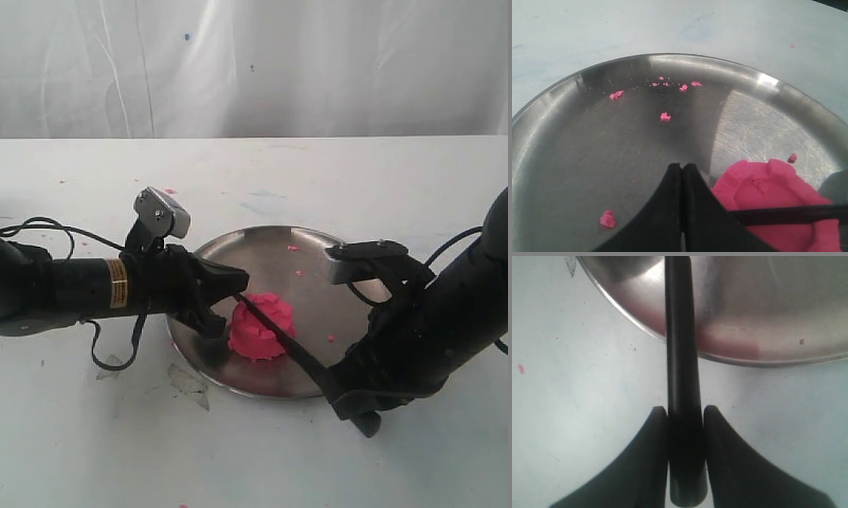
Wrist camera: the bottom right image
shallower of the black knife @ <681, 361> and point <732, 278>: the black knife @ <681, 361>
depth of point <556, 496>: 22.1 centimeters
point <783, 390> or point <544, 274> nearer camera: point <783, 390>
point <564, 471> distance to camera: 21.6 centimeters
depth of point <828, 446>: 14.3 centimeters
